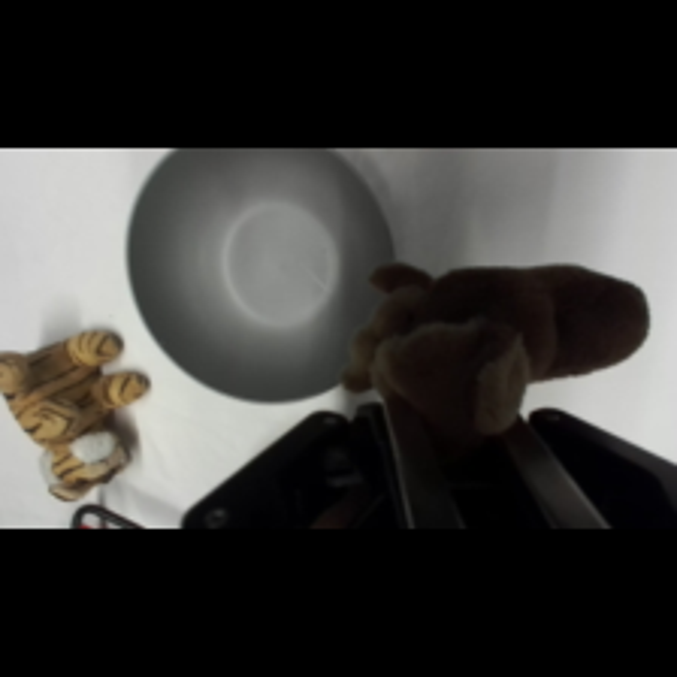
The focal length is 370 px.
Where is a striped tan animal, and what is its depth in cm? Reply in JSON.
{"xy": [68, 406], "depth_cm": 27.6}
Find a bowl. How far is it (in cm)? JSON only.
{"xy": [261, 273], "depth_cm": 28.8}
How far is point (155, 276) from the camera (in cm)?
25.8
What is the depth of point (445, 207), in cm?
26.4
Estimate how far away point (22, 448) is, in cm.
36.5
